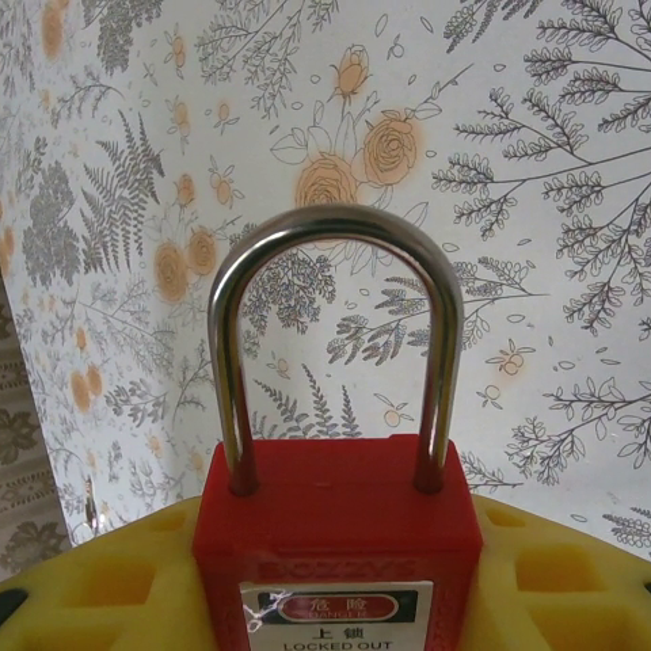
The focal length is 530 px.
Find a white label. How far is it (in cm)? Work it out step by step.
Position in the image: (301, 616)
Endpoints: (246, 616), (429, 616)
Size in pixels = 429 - 246 = 183 px
Actual size ≈ 2.6 cm
Distance = focal length · actual size / size in pixels = 530 · 2.6 / 183 = 7.5 cm
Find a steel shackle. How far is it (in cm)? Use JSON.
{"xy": [316, 223], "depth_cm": 6.3}
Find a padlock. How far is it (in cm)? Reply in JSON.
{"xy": [331, 555], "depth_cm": 7.0}
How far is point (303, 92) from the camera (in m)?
0.24
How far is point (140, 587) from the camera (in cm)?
7.1
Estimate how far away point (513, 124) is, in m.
0.18
